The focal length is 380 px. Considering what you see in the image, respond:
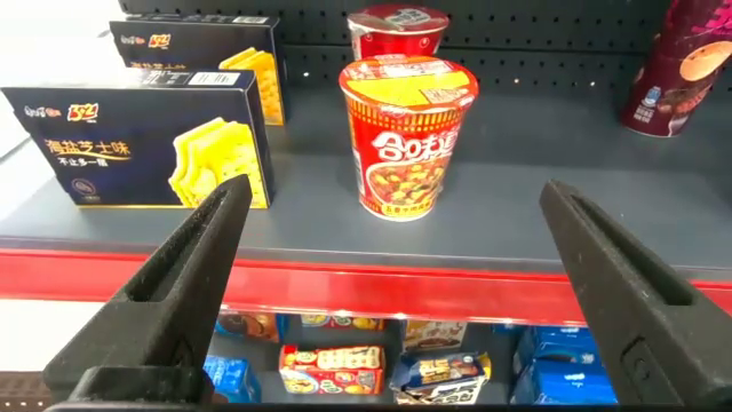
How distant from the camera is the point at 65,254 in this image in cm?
26.4

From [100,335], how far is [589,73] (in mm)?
541

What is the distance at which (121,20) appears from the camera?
0.328 meters

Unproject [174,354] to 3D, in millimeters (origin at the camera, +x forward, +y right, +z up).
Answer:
(74, -38, -29)

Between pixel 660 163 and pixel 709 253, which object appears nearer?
pixel 709 253

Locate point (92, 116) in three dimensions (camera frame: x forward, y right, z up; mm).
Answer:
(240, -178, 62)

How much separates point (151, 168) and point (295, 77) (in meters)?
0.241

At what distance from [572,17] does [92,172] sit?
1.627 feet

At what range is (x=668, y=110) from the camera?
36.8 centimetres

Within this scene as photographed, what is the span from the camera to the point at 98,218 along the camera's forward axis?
0.280m

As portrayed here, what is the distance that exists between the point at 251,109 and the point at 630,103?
39.1 cm

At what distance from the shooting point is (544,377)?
47.3cm

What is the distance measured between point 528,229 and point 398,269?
10.6cm

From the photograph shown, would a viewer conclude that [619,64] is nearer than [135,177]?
No

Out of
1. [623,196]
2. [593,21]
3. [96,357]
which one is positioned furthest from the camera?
[593,21]

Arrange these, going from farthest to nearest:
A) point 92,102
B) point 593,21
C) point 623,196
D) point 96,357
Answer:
point 593,21 → point 623,196 → point 92,102 → point 96,357

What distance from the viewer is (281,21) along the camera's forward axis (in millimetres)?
419

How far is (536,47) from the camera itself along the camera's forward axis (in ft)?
1.426

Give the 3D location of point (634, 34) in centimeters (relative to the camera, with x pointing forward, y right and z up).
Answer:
(42.6, 31.1, 20.5)

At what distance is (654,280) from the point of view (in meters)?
0.084

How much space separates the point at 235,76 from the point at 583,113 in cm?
37.9

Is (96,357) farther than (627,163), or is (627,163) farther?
(627,163)

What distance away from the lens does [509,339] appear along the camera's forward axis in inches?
24.76
